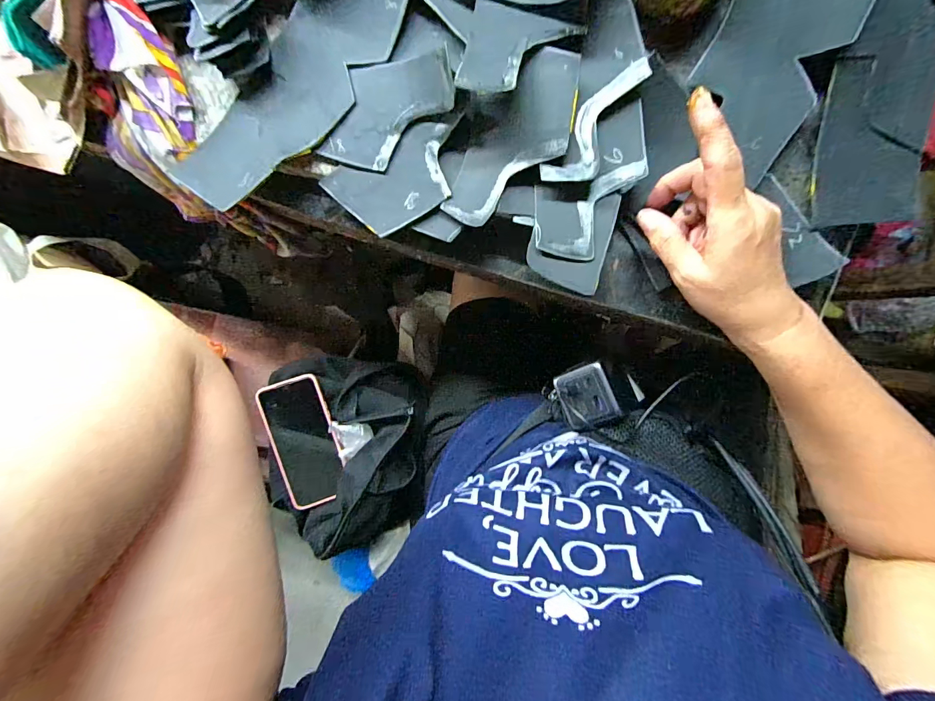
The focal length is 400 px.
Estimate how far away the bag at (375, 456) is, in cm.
51.8
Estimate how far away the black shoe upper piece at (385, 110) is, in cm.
30.4
